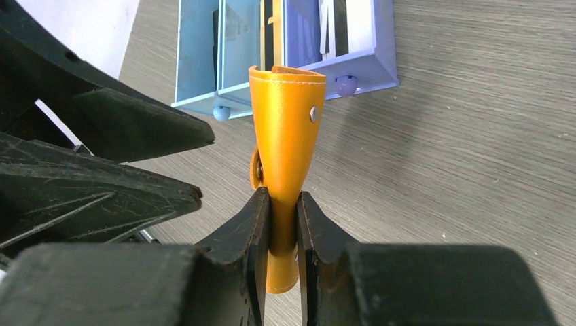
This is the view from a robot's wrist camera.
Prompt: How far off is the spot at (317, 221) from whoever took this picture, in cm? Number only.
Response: 10.1

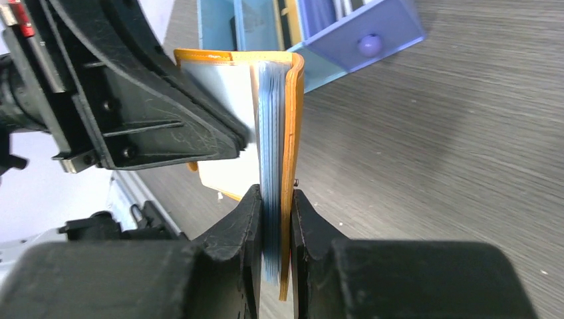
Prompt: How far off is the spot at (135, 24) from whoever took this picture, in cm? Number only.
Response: 17.3

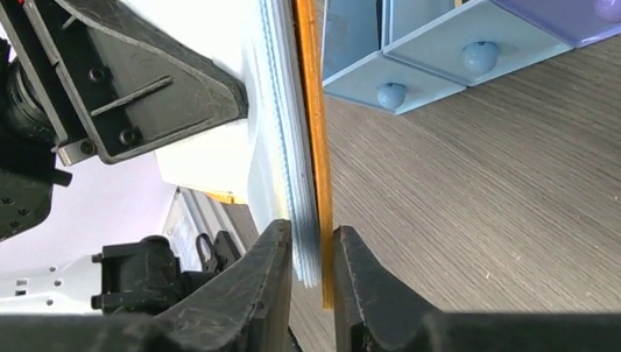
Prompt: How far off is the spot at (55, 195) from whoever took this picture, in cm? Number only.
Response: 73.9

